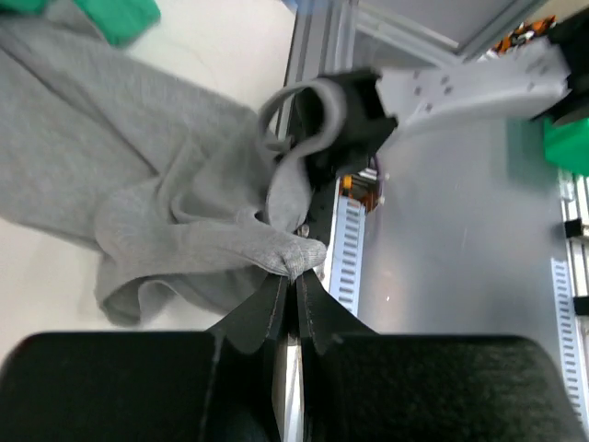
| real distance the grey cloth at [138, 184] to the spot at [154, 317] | 5.2 in |
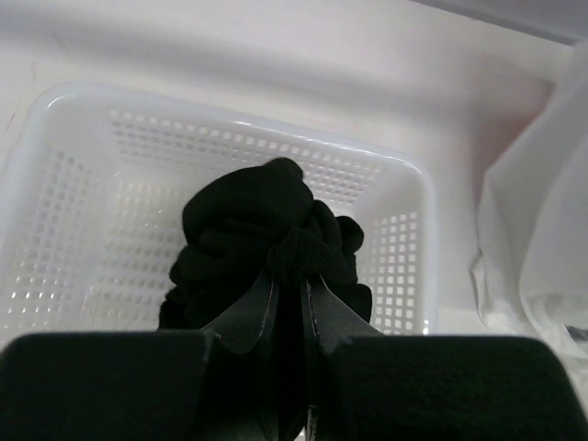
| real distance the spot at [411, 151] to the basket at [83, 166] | 14.7 in |
